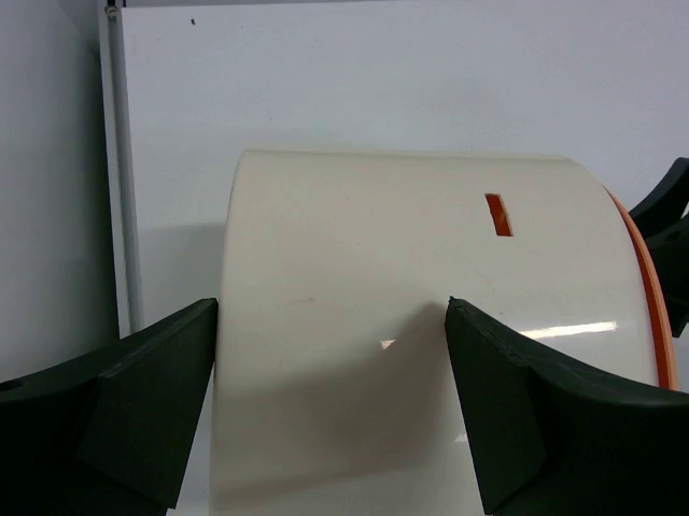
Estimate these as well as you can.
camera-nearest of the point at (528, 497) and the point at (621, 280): The point at (528, 497)
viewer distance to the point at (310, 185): 6.2 inches
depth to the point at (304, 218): 5.9 inches
